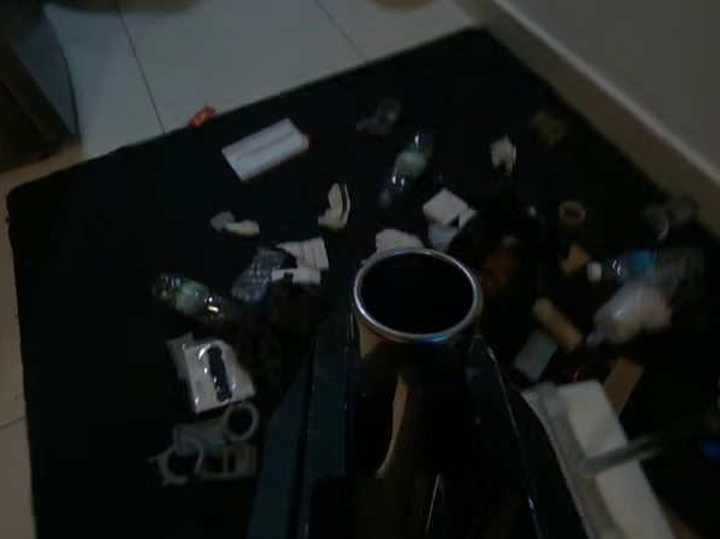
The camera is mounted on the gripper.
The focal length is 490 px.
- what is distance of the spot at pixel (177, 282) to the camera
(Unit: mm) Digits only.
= 724
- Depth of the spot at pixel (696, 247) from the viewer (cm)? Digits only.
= 74.3
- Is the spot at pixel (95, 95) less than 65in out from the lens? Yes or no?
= Yes.
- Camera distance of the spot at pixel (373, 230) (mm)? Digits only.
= 801
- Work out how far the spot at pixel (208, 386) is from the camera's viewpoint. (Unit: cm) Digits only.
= 66.4
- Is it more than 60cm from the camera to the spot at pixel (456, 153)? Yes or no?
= Yes.
